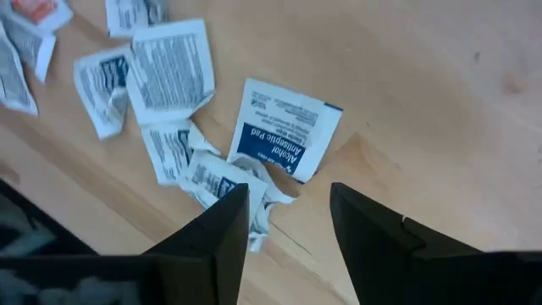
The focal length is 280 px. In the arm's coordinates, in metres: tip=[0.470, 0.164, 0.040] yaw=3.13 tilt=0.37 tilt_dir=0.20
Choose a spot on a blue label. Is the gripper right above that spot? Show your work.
Blue label: at (284, 140)
Going straight down, the gripper lands at: (316, 157)
Gap right in the image ≈ -0.018 m
Gap up in the image ≈ 0.008 m
Image right, in the arm's axes = (cos(yaw), sin(yaw)) = (cos(3.13), sin(3.13)) = (-1.000, 0.012)
Image up, in the arm's axes = (-sin(yaw), cos(yaw)) = (-0.012, -1.000)
Move = gap right × image right + gap up × image up = -0.018 × (-1.000, 0.012) + 0.008 × (-0.012, -1.000) = (0.018, -0.008) m
Goal = tip + move = (0.470, 0.164) + (0.018, -0.008) = (0.488, 0.156) m
Length of the move = √(0.018² + (-0.008)²) = 0.01970 m
Lined up (within 0.02 m)? 0.01970 < 0.02, so yes
